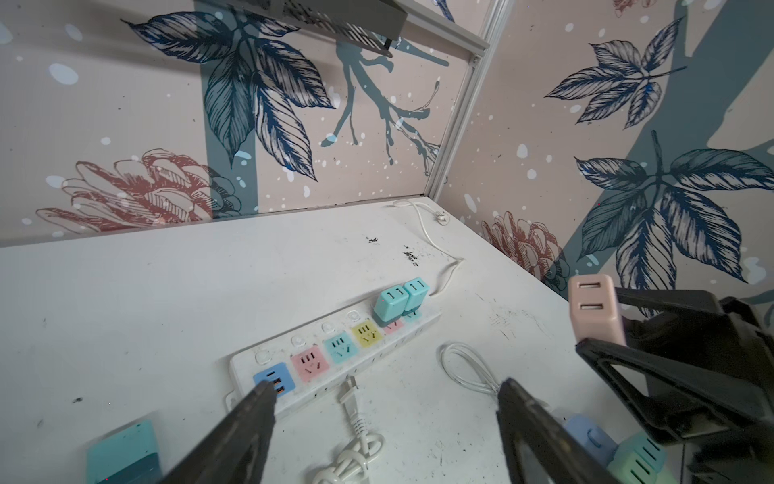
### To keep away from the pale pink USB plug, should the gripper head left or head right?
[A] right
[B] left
B

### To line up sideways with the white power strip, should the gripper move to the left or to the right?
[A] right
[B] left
B

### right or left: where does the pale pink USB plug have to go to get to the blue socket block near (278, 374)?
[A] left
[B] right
A

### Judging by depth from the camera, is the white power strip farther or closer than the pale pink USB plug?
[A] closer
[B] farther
B

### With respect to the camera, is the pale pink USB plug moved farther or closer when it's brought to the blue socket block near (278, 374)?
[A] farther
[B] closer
A

